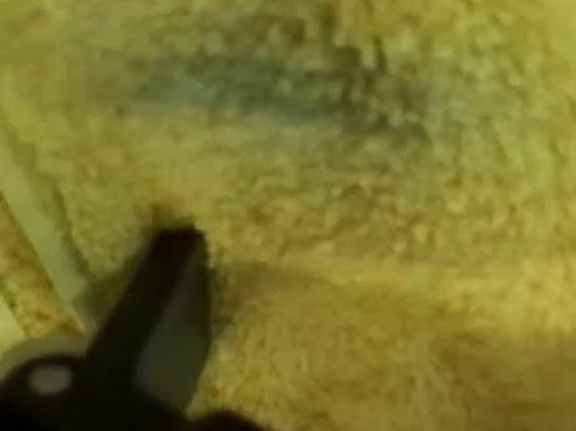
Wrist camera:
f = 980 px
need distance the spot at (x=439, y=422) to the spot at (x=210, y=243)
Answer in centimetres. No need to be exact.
Estimated: 5 cm.
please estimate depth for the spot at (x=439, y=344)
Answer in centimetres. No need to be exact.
15 cm.
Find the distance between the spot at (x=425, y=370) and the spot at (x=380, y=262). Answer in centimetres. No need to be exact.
Around 2 cm, point to point.
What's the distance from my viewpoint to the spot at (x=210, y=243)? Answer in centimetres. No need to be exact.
It's 15 cm away.
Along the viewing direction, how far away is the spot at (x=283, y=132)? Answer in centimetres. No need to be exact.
The camera is 14 cm from the spot at (x=283, y=132).
